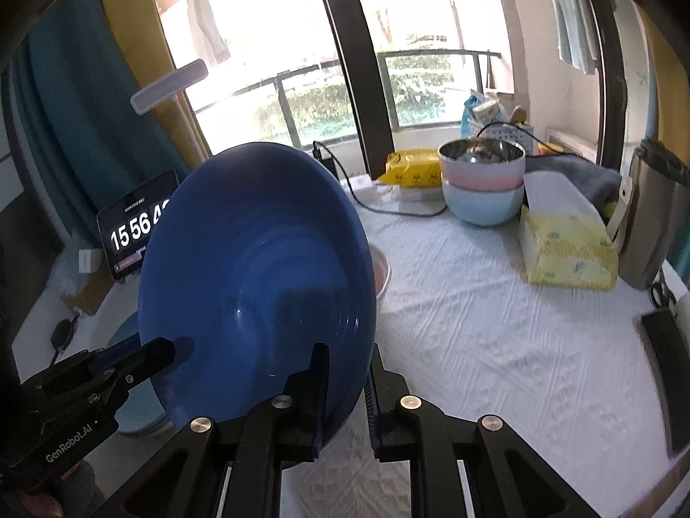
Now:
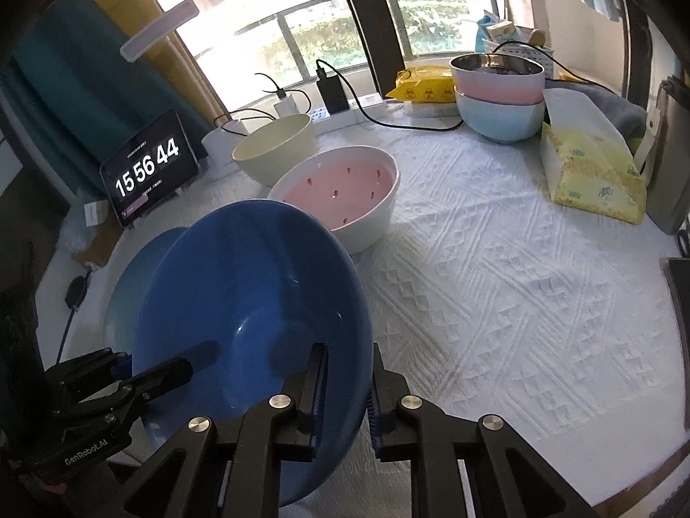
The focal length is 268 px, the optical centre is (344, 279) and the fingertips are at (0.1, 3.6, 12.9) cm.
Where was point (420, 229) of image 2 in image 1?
[407, 318]
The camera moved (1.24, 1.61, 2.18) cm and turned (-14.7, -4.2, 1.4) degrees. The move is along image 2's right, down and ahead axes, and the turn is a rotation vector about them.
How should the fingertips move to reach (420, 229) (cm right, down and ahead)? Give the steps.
In image 1: (407, 318)
Lens distortion: too large to triangulate
Depth ≈ 23.0 cm
Right of the camera ≈ 6.8 cm
Down from the camera ≈ -4.5 cm
From the fingertips = (right, down, depth) − fingertips = (6.8, -4.5, 23.0) − (0.1, 3.6, 12.9) = (6.7, -8.1, 10.1) cm
If I closed now, would that point be between the fingertips? no
